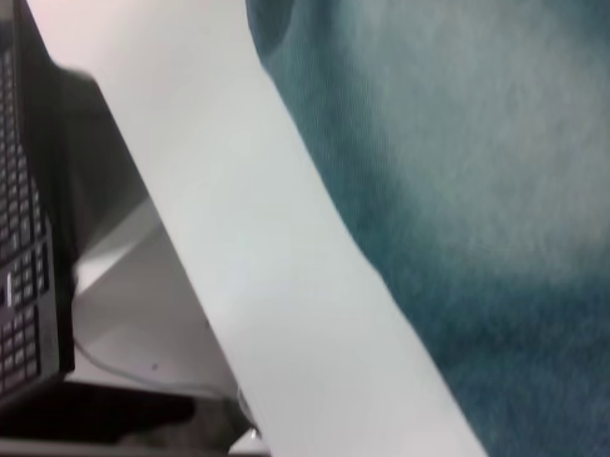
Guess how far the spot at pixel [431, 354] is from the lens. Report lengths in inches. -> It's about 11.0 inches away.
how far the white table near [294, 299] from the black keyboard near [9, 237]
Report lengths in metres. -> It's about 0.658 metres.
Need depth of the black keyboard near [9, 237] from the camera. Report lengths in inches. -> About 35.4 inches.
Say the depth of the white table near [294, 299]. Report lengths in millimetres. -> Around 334 millimetres.
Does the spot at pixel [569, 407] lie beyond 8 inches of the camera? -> yes
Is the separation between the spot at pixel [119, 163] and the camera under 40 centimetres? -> no
